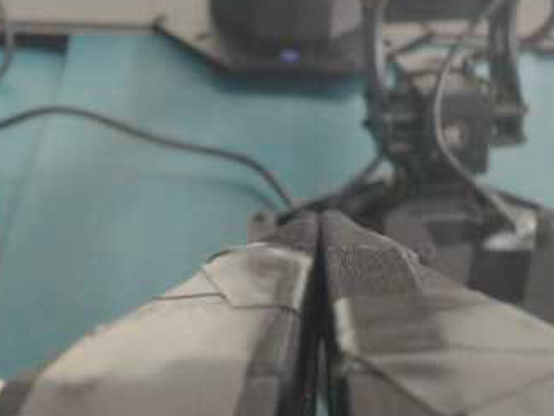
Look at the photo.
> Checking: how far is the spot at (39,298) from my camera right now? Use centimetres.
About 56.9 centimetres.
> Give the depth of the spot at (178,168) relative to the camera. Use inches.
About 26.2 inches.
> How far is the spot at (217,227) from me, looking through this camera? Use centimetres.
About 61.8 centimetres.
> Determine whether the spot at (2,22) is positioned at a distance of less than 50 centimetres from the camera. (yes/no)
No.
